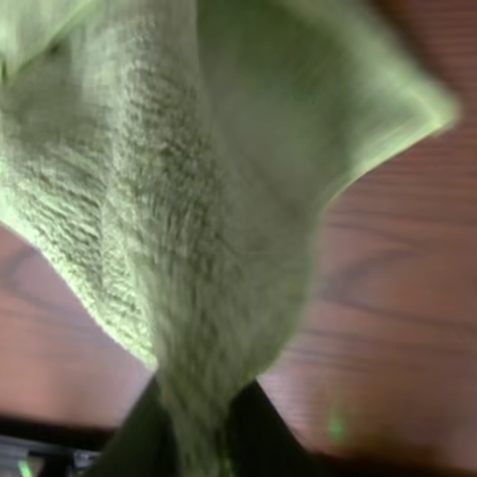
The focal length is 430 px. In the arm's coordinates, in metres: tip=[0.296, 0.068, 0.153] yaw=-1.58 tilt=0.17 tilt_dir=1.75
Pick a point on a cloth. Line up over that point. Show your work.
Cloth: at (58, 118)
Where the gripper would land: (247, 168)
Offset right in the image ≈ -0.092 m
Offset up in the image ≈ 0.031 m
Image right, in the arm's axes = (cos(yaw), sin(yaw)) = (cos(-1.58), sin(-1.58)) = (-0.009, -1.000)
Image up, in the arm's axes = (-sin(yaw), cos(yaw)) = (1.000, -0.009)
Move = offset right × image right + offset up × image up = -0.092 × (-0.009, -1.000) + 0.031 × (1.000, -0.009) = (0.032, 0.092) m
Target = tip + move = (0.296, 0.068) + (0.032, 0.092) = (0.328, 0.160) m
Distance to move = √(0.032² + 0.092²) = 0.097 m
Lined up already (within 0.02 m)? 0.097 ≥ 0.02, so no
